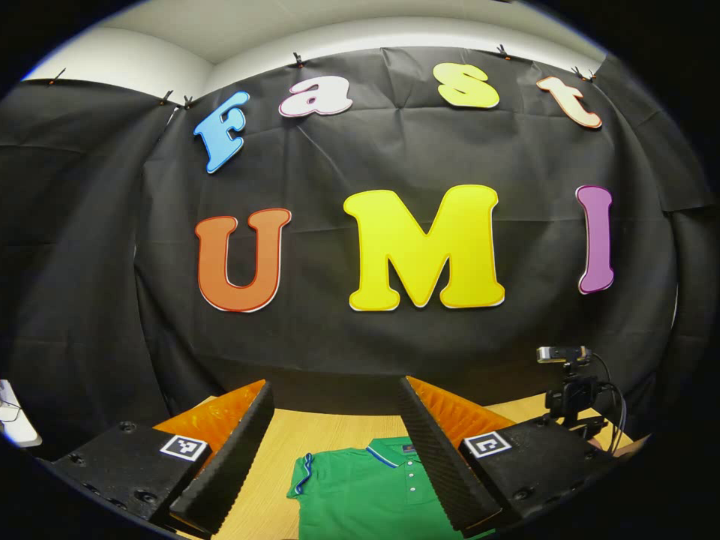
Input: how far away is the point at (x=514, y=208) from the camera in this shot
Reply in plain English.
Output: Estimated at 41.6 centimeters.
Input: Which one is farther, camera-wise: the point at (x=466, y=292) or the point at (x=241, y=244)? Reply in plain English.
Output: The point at (x=241, y=244) is more distant.
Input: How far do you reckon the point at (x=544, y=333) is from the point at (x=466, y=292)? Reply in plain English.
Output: It comes to 25.0 centimeters.
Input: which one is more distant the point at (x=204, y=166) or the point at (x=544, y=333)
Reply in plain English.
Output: the point at (x=204, y=166)
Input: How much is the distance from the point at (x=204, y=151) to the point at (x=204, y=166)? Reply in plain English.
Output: Estimated: 6.8 centimeters.
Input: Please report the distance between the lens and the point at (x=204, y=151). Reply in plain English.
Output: The camera is 52.0 centimeters from the point at (x=204, y=151).
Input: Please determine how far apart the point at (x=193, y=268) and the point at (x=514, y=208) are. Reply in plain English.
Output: They're about 79.6 centimeters apart.
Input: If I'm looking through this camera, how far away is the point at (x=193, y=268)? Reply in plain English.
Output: It's roughly 53.2 centimeters from the lens.
